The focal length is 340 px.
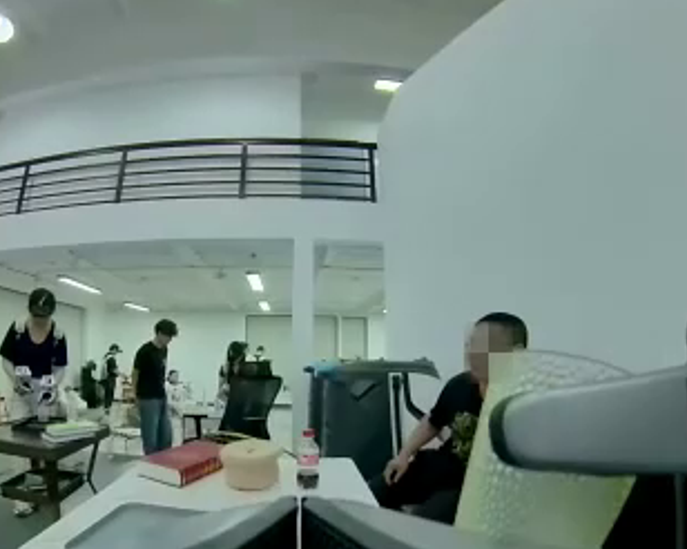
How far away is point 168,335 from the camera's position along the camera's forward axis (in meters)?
3.227

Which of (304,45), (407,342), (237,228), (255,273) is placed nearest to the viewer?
(407,342)

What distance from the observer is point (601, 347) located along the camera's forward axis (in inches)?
44.71

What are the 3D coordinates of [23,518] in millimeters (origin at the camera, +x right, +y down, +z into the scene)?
(-1982, 1477, 1175)

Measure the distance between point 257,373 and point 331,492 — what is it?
2.106 metres

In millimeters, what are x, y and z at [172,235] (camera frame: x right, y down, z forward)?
(-1807, -465, 3341)

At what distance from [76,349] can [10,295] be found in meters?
2.211

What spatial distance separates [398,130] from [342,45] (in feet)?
5.976

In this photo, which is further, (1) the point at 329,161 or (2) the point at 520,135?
(1) the point at 329,161

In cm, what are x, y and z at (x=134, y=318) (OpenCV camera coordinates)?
(-439.5, 82.1, 623.7)

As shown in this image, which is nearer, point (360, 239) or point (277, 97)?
point (360, 239)

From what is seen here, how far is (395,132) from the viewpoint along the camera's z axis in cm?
345.2

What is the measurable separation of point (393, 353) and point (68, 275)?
541.8 centimetres

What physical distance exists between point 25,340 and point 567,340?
9.897 ft

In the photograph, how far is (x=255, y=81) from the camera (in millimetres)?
4332

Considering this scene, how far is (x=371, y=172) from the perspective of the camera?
405.3 centimetres

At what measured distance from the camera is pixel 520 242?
1646 millimetres

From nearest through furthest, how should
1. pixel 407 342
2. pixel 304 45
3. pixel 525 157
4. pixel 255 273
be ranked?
1. pixel 525 157
2. pixel 407 342
3. pixel 304 45
4. pixel 255 273

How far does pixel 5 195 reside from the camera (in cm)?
326.8

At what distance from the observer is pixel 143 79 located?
4032mm

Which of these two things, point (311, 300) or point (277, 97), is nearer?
point (311, 300)

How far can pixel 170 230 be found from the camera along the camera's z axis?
3.351 metres

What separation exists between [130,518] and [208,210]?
3372 millimetres
